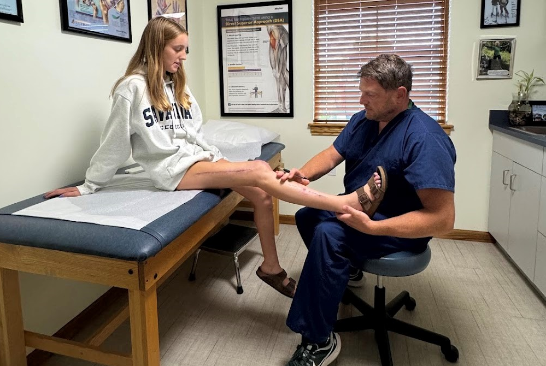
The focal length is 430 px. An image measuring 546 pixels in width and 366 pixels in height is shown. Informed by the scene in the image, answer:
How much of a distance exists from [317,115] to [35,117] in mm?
1995

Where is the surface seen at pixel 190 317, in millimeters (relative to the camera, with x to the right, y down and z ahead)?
(-400, 654, 2078)

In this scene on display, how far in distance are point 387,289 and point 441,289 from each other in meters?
0.29

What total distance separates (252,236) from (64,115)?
122 centimetres

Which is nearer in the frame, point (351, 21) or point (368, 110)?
point (368, 110)

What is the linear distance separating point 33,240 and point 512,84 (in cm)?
289

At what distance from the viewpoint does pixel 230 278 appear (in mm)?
2486

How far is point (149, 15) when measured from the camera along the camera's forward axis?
8.22 feet

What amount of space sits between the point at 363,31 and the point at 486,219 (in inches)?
62.6

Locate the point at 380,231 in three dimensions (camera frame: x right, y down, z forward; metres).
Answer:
(0.38, 0.17, 1.52)

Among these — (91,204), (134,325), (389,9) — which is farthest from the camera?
(389,9)

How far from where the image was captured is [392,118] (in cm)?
169

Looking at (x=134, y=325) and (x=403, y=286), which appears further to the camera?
(x=403, y=286)

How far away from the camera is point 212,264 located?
268cm

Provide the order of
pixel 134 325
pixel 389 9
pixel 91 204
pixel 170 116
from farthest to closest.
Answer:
1. pixel 389 9
2. pixel 170 116
3. pixel 91 204
4. pixel 134 325

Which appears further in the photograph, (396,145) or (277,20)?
(277,20)

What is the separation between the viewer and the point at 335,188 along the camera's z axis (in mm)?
3266

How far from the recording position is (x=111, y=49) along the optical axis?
219 centimetres

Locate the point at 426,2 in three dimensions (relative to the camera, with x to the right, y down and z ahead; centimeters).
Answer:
(102, -121, 287)

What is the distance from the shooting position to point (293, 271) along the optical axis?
2.57 metres

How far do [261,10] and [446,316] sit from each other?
2379 mm

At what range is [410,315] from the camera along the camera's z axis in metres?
2.08

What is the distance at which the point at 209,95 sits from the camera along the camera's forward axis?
3404 mm
